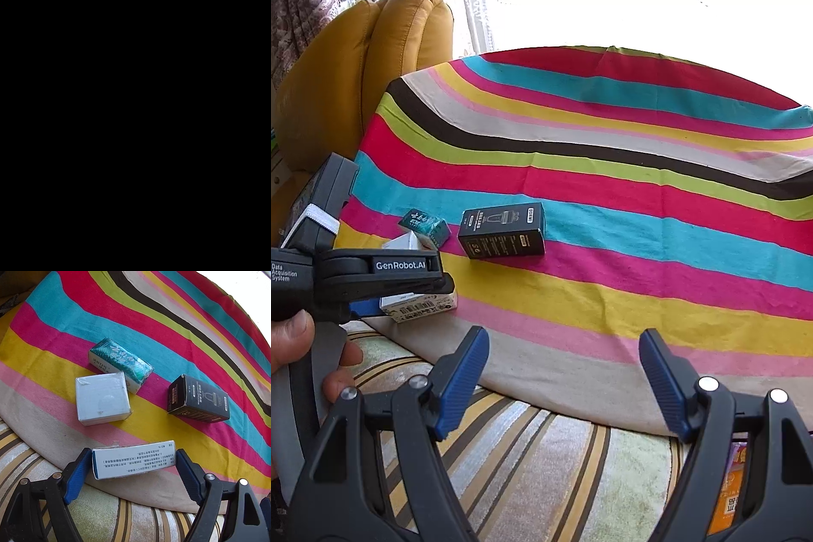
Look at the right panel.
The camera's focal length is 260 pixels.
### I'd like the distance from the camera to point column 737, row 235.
9.9 inches

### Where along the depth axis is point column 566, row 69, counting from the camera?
17.8 inches

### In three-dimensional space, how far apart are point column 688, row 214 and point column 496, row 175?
10.6 inches

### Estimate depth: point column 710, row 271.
9.1 inches

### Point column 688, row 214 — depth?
11.0 inches

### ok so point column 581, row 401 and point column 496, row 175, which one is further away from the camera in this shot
point column 496, row 175

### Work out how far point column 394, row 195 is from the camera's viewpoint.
14.5 inches

